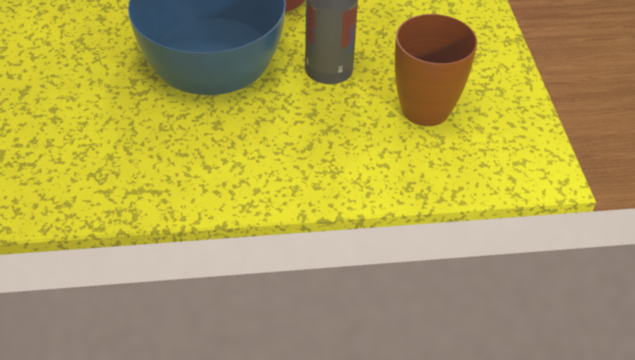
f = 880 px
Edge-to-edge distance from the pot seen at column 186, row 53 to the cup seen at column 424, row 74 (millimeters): 121 mm
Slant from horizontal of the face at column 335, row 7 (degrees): 90 degrees
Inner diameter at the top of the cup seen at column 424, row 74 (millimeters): 74 mm
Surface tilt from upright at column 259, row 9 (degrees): 18 degrees
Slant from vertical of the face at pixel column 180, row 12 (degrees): 21 degrees
